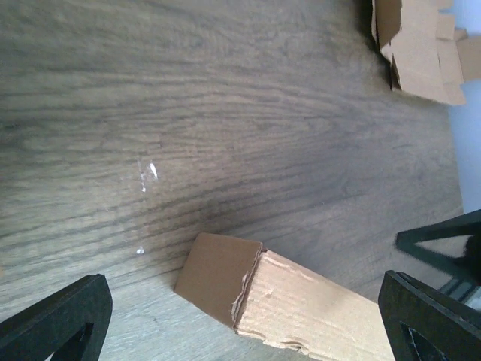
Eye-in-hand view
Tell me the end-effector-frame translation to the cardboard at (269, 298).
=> right by 1.5 cm, then down by 6.6 cm, then forward by 5.9 cm
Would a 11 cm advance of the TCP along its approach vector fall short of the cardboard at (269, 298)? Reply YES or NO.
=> NO
